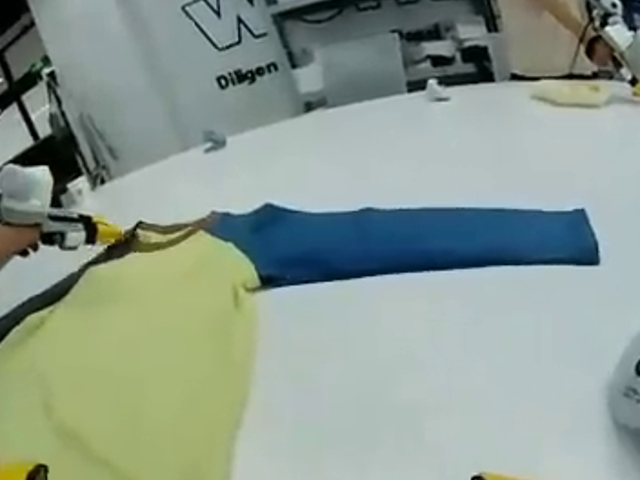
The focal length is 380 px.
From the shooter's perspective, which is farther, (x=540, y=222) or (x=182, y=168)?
(x=182, y=168)

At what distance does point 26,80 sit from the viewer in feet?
9.29

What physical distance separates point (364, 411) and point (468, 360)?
0.07 metres

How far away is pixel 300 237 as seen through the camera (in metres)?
0.40

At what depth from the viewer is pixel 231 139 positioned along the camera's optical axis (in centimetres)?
112.7

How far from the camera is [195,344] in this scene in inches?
11.00

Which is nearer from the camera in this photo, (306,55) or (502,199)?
(502,199)

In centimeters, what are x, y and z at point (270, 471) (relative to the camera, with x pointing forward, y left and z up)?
(17.3, 2.2, -12.0)

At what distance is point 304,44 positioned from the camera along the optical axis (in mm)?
2495

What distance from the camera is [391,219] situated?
0.39m

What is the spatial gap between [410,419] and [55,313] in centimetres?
42.2

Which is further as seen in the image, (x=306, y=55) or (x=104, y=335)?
(x=306, y=55)

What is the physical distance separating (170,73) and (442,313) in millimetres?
2913

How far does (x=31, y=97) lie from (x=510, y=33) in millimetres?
4030

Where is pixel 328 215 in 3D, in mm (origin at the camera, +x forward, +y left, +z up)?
(428, -10, 27)

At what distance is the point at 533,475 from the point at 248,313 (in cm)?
23.1

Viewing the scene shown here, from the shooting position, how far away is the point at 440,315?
0.830ft

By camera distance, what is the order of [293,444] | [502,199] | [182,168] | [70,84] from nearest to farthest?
[293,444], [502,199], [182,168], [70,84]

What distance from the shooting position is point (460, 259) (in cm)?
29.9

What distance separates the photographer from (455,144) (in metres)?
0.56

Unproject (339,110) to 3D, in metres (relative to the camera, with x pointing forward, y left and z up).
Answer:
(1.076, -0.066, 0.378)

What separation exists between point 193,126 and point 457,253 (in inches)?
111.32

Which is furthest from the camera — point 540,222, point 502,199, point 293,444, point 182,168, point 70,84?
point 70,84
